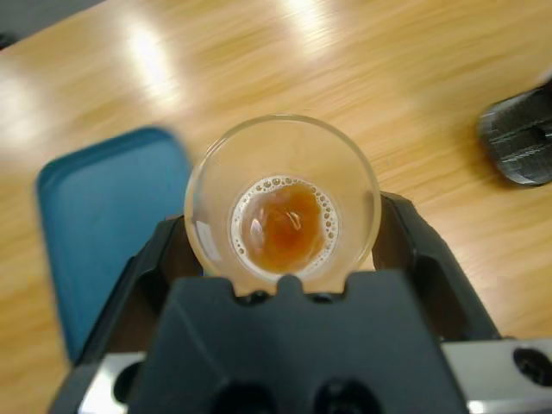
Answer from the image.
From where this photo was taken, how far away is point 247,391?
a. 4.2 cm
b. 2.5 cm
a. 4.2 cm
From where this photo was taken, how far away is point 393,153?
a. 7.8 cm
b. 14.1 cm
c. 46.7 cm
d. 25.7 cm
d. 25.7 cm
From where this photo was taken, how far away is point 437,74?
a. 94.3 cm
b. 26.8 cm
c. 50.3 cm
b. 26.8 cm
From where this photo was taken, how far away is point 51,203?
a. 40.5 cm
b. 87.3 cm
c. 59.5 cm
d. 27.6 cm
d. 27.6 cm
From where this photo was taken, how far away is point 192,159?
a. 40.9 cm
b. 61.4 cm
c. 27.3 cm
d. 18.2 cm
c. 27.3 cm
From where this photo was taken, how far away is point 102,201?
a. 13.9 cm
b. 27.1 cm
b. 27.1 cm
